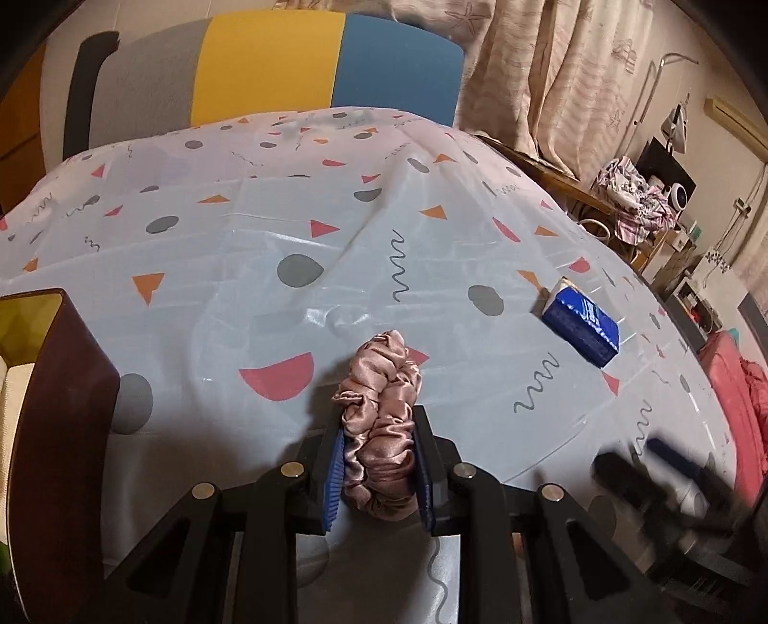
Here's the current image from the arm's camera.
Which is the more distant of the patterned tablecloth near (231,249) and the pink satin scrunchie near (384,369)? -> The patterned tablecloth.
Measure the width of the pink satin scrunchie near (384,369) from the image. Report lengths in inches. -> Roughly 1.0 inches.
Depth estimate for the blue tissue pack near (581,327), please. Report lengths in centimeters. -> Roughly 19.1 centimeters.
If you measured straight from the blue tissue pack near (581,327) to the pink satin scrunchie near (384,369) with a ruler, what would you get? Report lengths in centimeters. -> Roughly 17.5 centimeters.
